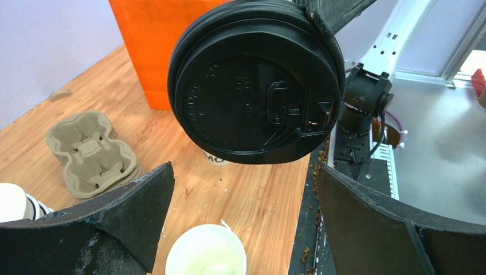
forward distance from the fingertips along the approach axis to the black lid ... 0.8 cm.
